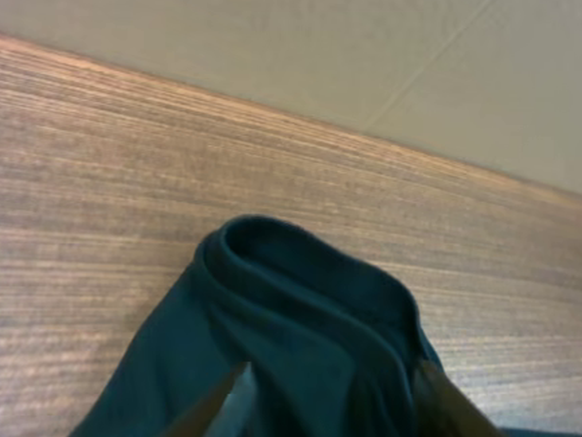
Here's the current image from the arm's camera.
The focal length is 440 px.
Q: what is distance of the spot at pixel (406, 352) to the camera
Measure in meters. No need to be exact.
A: About 0.21 meters.
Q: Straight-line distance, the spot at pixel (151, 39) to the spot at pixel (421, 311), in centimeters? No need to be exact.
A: About 19 centimeters.
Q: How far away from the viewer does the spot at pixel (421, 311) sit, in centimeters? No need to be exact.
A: About 23 centimeters.
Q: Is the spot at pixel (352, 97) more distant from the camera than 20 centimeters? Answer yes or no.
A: Yes.
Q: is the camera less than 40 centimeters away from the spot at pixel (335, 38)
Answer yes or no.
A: Yes.
